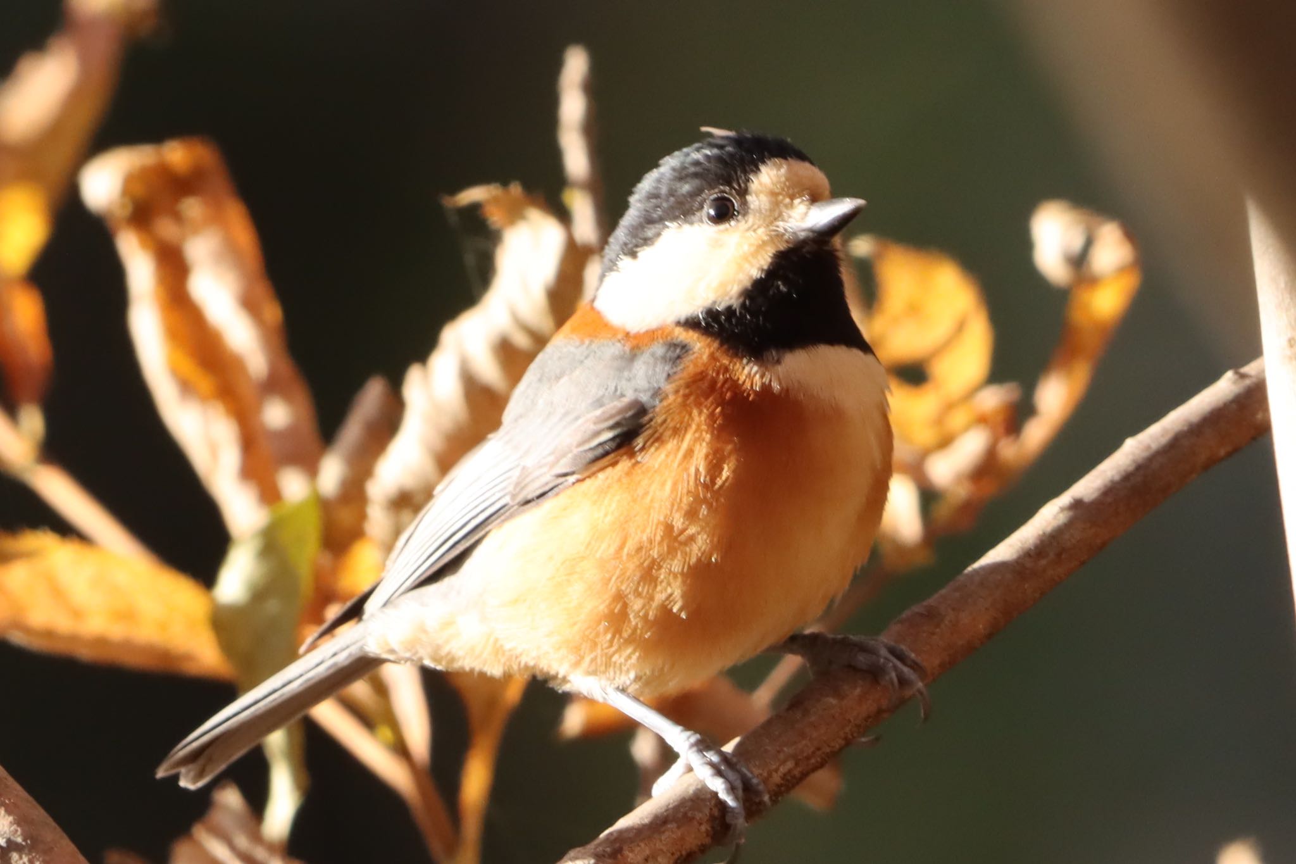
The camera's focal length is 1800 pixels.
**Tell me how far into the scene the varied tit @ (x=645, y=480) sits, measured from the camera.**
224 mm

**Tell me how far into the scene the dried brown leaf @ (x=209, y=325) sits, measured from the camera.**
261 mm

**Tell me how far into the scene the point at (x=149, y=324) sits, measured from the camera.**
258 mm

